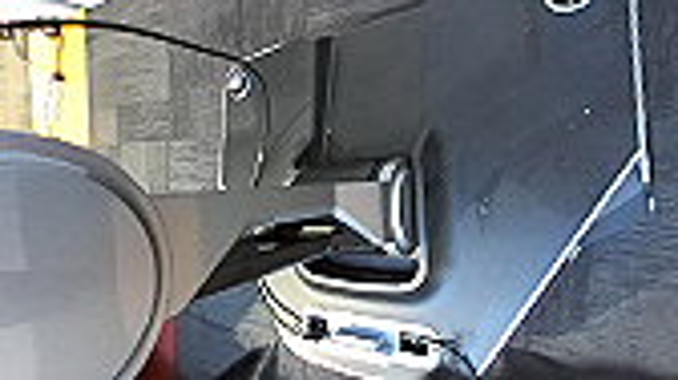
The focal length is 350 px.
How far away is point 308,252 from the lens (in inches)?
13.05

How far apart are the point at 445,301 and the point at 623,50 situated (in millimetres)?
349

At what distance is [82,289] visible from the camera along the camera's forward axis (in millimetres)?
165

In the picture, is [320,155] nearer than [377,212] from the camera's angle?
No

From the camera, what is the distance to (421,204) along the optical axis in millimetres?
453

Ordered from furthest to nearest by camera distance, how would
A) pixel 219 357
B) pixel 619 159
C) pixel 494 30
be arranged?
pixel 219 357, pixel 494 30, pixel 619 159

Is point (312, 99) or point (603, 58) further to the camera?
point (312, 99)

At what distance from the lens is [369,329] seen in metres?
0.518

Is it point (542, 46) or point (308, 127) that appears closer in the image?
point (542, 46)

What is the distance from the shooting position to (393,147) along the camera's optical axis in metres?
0.544

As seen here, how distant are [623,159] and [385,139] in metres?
0.293

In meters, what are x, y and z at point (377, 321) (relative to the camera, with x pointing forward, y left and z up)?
(0.511, -0.069, -0.186)

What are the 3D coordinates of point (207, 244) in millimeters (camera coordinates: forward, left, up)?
(232, 80, -34)

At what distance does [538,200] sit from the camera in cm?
41.3

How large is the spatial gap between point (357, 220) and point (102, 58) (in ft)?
5.173

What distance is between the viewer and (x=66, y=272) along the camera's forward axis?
0.160m

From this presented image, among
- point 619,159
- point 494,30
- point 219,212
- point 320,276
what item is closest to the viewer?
point 219,212

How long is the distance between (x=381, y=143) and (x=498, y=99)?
0.582 ft

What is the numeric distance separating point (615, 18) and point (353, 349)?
0.528m

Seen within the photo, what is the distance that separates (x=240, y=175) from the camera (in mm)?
696

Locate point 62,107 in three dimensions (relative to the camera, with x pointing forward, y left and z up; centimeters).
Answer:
(166.2, 126.8, 40.8)

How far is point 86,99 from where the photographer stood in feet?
5.113

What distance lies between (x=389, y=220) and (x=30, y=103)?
2278mm
